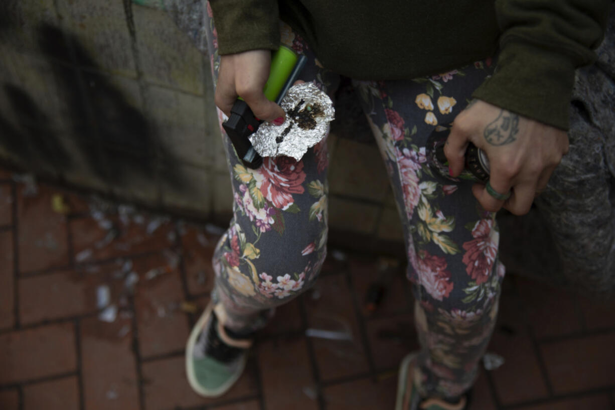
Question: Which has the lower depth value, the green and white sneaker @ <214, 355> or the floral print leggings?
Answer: The floral print leggings.

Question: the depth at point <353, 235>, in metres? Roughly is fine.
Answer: 1.5 metres.

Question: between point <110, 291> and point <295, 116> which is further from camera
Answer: Point <110, 291>.

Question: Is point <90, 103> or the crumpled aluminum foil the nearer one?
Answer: The crumpled aluminum foil.

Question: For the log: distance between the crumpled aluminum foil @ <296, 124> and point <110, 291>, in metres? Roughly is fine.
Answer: 0.6 metres.

